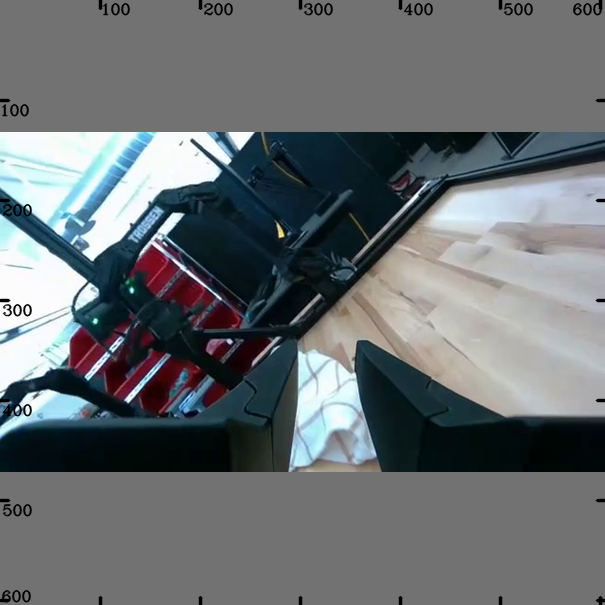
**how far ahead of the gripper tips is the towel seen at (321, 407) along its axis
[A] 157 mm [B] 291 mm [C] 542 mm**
B

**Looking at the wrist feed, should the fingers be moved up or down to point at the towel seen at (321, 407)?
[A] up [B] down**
B

